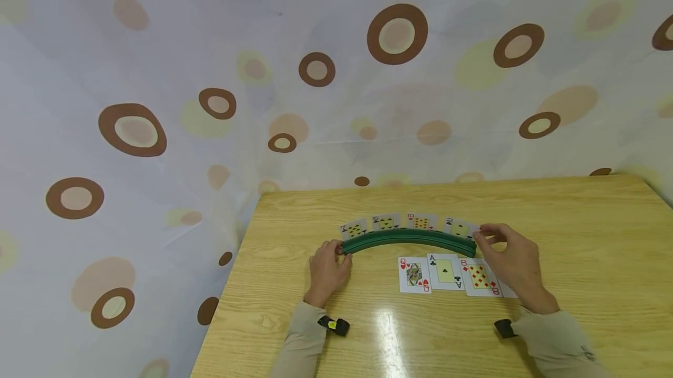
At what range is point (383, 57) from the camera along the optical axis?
0.479 metres

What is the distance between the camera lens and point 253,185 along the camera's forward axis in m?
0.746

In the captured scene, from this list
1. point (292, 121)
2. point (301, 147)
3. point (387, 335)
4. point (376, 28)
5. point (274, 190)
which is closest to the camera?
point (376, 28)

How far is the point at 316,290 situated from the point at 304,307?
0.140 ft

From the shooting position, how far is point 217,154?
0.614m

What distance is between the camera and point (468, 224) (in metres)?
0.523

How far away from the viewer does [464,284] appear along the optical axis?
0.530m

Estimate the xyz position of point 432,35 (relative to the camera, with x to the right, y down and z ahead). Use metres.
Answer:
(0.174, -0.292, 0.442)

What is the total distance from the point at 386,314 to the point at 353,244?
173 millimetres

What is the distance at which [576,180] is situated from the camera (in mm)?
646

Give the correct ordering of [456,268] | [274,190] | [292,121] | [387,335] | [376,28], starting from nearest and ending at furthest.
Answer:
[376,28], [387,335], [456,268], [292,121], [274,190]

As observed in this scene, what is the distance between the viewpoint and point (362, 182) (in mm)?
758

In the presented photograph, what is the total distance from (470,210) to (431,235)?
0.160 m

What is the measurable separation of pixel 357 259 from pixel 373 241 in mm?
65

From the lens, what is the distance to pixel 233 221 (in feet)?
2.325

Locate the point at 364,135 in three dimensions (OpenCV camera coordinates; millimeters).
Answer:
(84, -148, 634)

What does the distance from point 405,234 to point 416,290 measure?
13.0 centimetres

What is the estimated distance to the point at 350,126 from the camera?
619 millimetres

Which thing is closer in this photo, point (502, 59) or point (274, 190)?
point (502, 59)

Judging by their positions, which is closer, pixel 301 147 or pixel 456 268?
pixel 456 268

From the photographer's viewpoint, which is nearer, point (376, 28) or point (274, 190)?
point (376, 28)

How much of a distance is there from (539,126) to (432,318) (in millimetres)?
498

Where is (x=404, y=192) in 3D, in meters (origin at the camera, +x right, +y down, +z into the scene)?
(0.208, 0.008, 0.732)
